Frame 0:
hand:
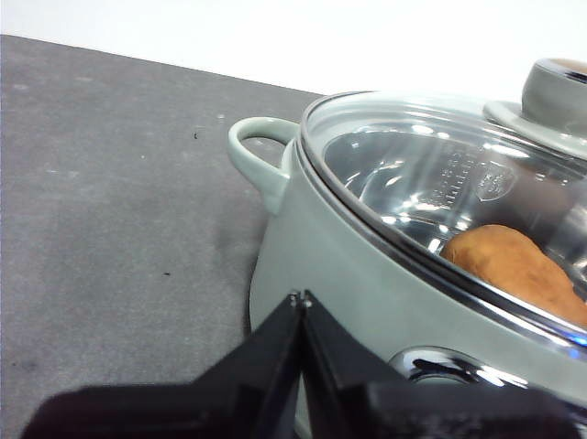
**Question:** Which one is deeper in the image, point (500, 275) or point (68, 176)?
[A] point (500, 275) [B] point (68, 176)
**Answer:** B

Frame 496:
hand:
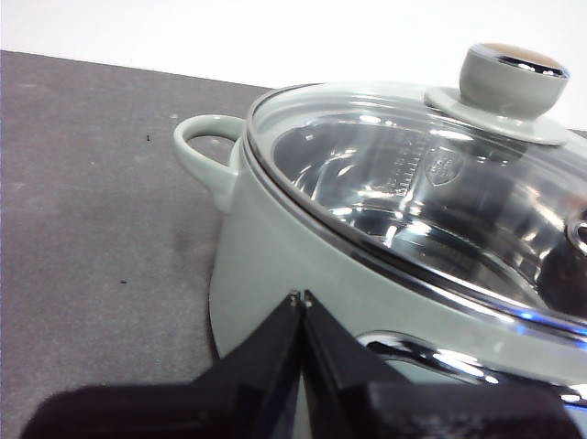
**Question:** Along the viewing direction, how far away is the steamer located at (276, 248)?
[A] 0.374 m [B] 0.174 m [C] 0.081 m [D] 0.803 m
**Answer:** B

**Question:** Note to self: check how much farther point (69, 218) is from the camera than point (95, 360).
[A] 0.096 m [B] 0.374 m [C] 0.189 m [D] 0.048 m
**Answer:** A

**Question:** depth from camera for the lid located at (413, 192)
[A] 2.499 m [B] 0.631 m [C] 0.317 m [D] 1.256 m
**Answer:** C

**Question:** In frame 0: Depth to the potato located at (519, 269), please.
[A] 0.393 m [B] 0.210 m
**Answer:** B

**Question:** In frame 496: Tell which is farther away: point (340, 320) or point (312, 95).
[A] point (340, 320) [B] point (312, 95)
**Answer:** B

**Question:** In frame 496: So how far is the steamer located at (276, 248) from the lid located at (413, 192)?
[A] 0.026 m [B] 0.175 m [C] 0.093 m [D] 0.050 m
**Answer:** B

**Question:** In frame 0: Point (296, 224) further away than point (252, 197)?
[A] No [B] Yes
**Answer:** A

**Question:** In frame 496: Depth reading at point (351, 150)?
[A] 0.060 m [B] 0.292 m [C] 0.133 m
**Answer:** B

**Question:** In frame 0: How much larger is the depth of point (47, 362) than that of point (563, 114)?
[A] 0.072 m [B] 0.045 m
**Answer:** B

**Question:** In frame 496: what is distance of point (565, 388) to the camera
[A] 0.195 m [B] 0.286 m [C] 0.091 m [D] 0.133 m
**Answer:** D

